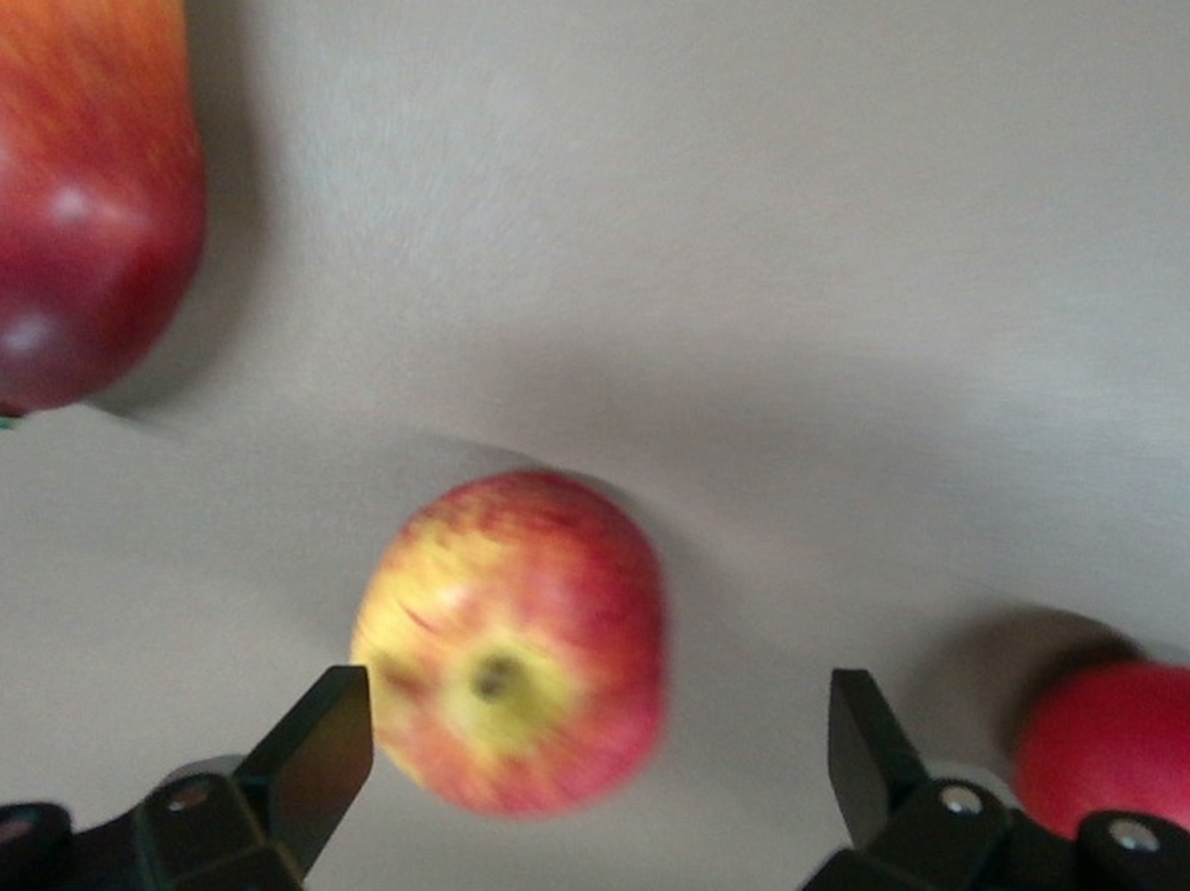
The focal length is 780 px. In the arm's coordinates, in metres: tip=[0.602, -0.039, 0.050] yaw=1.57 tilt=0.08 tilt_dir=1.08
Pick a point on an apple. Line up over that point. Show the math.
Apple: pixel (512, 643)
Going straight down, the gripper lands at: (599, 712)
Offset right in the picture ≈ -0.016 m
Offset up in the picture ≈ 0.021 m
Picture right, in the arm's axes = (cos(yaw), sin(yaw)) = (cos(1.57), sin(1.57)) = (0.001, 1.000)
Picture up, in the arm's axes = (-sin(yaw), cos(yaw)) = (-1.000, 0.001)
Move = offset right × picture right + offset up × picture up = -0.016 × (0.001, 1.000) + 0.021 × (-1.000, 0.001) = (-0.021, -0.016) m
Target = tip + move = (0.602, -0.039) + (-0.021, -0.016) = (0.581, -0.055) m
Length of the move = √((-0.021)² + (-0.016)²) = 0.026 m
Lined up to begin with (within 0.02 m)? 0.026 ≥ 0.02, so no
